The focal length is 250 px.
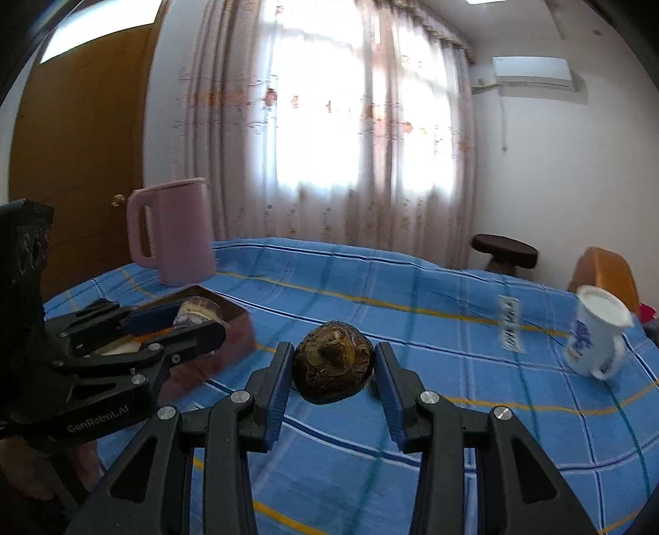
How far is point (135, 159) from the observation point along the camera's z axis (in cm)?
77.0

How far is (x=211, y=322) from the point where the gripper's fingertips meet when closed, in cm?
7.4

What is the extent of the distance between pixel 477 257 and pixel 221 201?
7.269 ft

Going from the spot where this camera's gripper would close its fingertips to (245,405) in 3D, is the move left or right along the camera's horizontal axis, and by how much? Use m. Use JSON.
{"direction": "left", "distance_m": 0.030}

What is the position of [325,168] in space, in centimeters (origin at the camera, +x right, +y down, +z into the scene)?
(-3.8, -60.8, 124.7)

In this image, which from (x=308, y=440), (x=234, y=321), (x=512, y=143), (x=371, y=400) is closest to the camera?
(x=308, y=440)

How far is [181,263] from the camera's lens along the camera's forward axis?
17.45 inches

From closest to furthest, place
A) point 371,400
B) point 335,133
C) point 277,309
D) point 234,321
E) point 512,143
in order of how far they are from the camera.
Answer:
1. point 371,400
2. point 234,321
3. point 277,309
4. point 335,133
5. point 512,143

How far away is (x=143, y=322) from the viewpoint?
0.138 m

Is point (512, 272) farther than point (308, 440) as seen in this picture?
Yes

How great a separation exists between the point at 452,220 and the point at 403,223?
640mm

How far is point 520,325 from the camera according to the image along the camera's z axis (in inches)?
11.48

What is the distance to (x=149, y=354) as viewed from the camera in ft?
0.311

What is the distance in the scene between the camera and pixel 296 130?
3.504 feet

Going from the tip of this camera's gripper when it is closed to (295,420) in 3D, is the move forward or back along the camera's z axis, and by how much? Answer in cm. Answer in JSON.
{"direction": "forward", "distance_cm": 6.4}

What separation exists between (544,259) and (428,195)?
4.118ft

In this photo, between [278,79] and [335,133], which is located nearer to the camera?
[278,79]

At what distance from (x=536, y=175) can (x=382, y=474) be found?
8.312 feet

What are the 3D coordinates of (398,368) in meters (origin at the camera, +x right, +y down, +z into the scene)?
(0.027, 0.034, 0.094)

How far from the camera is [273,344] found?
0.294 meters

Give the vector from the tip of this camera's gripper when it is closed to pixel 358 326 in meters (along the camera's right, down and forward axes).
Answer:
(0.033, 0.021, 0.203)

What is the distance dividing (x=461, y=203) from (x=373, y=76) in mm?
1378

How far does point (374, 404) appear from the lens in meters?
0.211

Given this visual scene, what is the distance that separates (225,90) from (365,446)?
1.287 meters

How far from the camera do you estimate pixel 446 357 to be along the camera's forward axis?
10.44 inches

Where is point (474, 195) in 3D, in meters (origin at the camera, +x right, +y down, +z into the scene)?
(1.361, -0.838, 2.037)

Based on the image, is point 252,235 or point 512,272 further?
point 512,272
